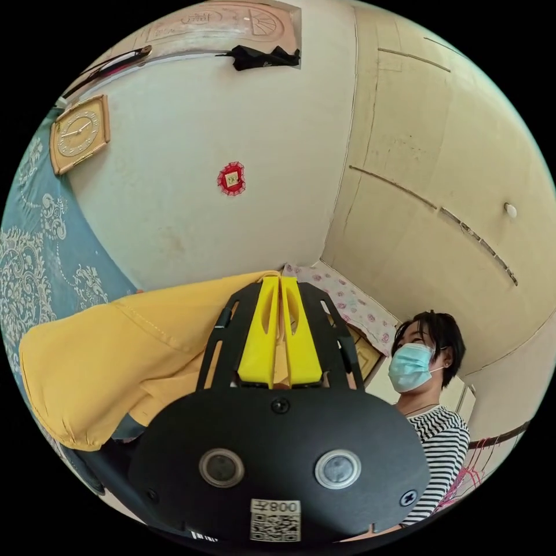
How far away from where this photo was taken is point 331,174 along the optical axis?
1.68m

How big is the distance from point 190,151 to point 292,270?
1831 millimetres

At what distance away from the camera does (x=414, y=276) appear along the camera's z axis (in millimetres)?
1607

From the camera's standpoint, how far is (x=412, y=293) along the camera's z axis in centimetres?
172.0

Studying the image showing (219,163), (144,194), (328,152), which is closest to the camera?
(144,194)

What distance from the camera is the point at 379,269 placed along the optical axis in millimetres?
2002

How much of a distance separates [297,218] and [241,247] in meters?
0.77

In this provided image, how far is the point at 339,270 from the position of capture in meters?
2.62

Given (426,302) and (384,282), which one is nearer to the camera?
(426,302)

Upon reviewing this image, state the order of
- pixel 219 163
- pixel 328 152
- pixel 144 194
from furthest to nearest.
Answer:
pixel 328 152 > pixel 219 163 > pixel 144 194

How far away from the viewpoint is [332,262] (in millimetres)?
2649

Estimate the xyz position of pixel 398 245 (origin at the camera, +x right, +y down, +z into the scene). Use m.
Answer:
(1.406, -0.445, 1.629)

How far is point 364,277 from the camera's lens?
228.1 cm

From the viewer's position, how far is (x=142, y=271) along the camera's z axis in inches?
40.24

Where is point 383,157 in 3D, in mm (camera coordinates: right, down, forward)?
(1108, -1352, 1240)

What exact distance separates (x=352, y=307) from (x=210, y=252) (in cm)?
177.0

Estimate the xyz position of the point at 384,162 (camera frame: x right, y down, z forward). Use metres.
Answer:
(1.125, -1.300, 1.255)

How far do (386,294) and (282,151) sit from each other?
220.9 cm

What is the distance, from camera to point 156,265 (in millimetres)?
1095

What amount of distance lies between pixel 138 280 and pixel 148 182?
754mm

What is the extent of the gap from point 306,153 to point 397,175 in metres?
0.99

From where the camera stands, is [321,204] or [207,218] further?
[321,204]
